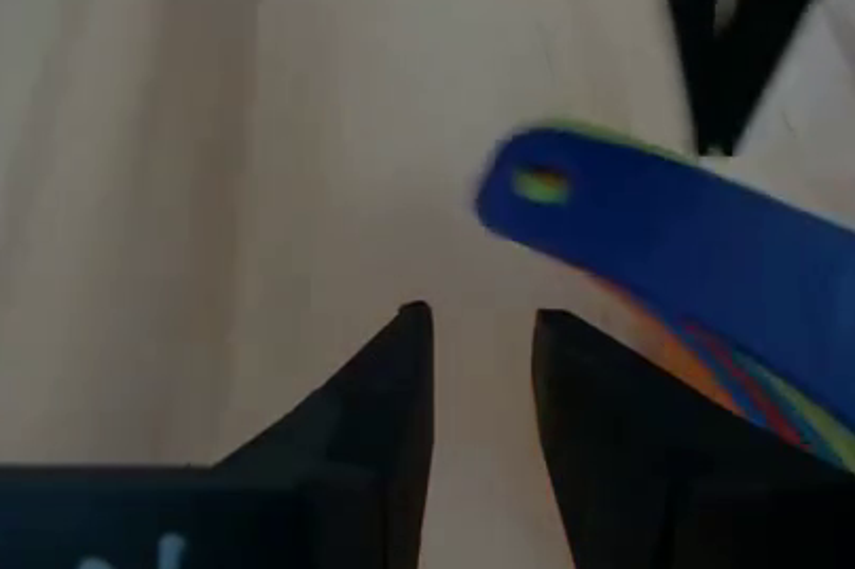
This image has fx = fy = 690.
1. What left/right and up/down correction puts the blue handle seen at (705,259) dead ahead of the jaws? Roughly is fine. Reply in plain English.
Needs 38 mm to the right and 8 mm up to point at the blue handle seen at (705,259).
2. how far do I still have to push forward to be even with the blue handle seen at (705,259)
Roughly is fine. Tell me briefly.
15 mm ahead.
